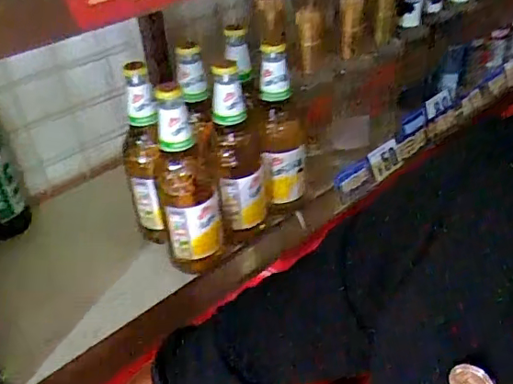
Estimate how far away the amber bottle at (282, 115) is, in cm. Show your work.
Edge pixels: (275, 45), (287, 206)
Actual size ≈ 20.5 cm
Apparent size = √((287 - 275)² + (206 - 45)²) = 161 px
Focal length ≈ 520 px
Distance from the camera = focal length × actual size / apparent size = 520 × 20.5 / 161 = 66.2 cm
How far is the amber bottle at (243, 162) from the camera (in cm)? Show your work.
Edge pixels: (223, 60), (247, 239)
Actual size ≈ 21.7 cm
Apparent size = √((247 - 223)² + (239 - 60)²) = 181 px
Distance from the camera = focal length × actual size / apparent size = 520 × 21.7 / 181 = 62.3 cm
